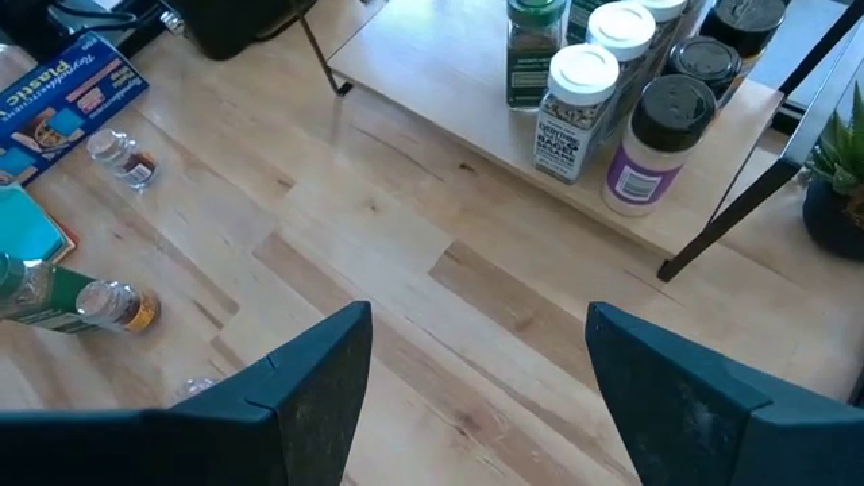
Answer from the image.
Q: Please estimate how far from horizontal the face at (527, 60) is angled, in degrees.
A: 86
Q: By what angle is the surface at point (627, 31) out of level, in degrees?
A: 2
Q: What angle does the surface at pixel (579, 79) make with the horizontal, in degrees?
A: 3
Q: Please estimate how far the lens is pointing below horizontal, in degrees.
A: 65
